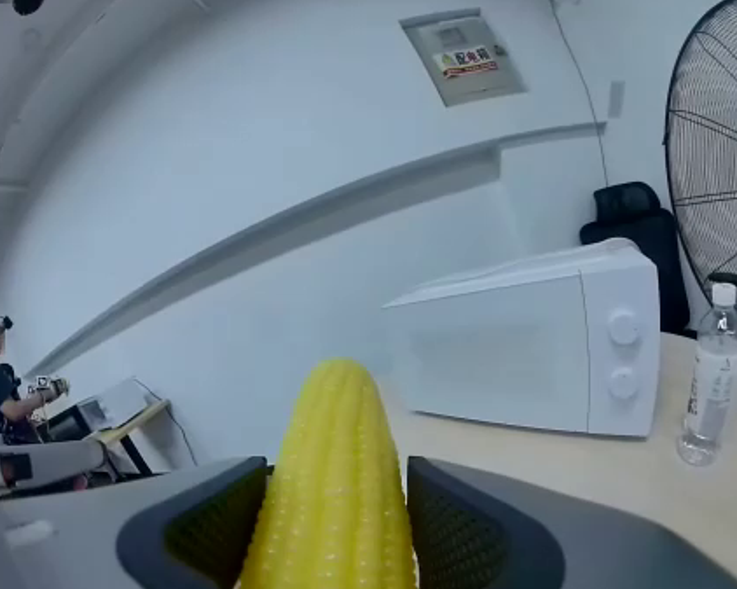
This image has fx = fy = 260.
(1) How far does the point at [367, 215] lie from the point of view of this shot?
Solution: Roughly 131.5 cm.
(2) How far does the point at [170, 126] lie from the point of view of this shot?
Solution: Roughly 117.3 cm.
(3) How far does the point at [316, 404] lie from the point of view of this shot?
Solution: Roughly 7.9 cm.
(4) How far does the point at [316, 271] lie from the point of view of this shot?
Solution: Roughly 135.1 cm.
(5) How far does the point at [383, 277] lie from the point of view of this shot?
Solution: Roughly 132.7 cm.
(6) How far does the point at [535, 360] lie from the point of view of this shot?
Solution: Roughly 35.3 cm.
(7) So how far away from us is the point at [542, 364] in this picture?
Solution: Roughly 34.6 cm.
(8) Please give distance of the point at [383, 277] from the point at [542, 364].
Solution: Roughly 101.4 cm.
